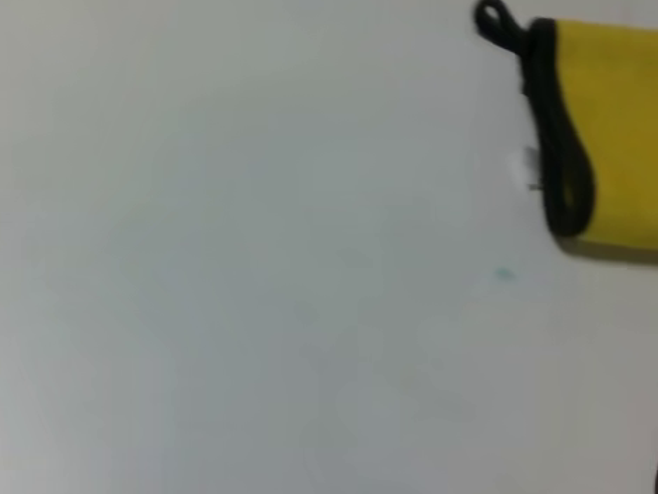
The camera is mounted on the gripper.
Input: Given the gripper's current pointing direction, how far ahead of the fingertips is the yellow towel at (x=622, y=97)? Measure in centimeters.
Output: About 33.9 cm
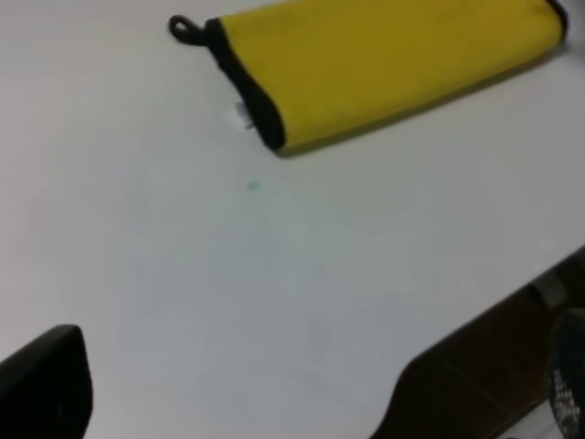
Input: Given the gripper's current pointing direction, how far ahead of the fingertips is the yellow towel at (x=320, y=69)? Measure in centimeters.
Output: About 35.4 cm
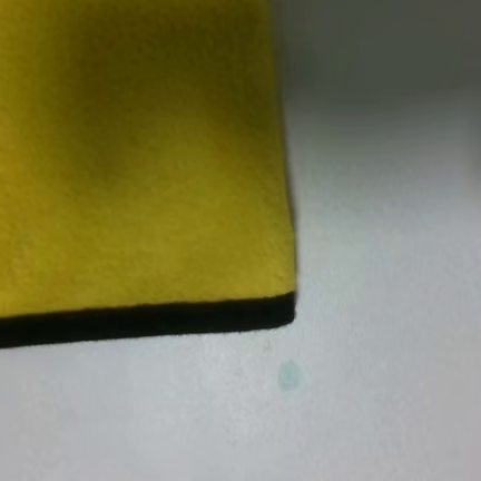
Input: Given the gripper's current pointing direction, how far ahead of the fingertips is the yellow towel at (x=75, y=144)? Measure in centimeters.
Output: About 6.8 cm
